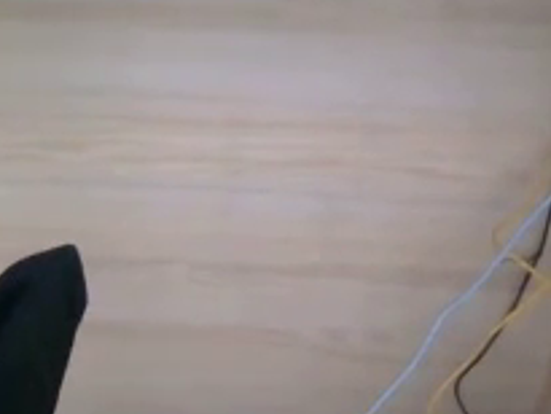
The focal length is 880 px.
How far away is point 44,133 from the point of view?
91.7 centimetres

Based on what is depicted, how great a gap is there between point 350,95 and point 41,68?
0.957ft

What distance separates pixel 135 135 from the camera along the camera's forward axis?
914mm

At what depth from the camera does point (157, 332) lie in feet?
3.598

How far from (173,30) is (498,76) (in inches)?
12.10

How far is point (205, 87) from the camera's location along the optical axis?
878 mm

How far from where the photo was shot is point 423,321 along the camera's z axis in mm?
1058

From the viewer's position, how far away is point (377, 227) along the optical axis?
973mm

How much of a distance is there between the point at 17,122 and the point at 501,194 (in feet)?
1.638

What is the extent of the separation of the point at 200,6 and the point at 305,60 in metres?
0.107

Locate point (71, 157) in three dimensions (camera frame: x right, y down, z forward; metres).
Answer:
(-0.204, -0.045, 0.934)

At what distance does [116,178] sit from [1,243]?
6.68 inches

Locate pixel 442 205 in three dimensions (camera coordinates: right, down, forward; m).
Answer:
(0.183, 0.002, 0.948)

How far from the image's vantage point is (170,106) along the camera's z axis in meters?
0.892

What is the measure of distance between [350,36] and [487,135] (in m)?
0.177

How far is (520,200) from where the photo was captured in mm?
935

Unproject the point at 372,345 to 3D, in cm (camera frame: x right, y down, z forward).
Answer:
(12.5, 17.8, 109.1)

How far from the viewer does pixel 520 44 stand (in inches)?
32.52
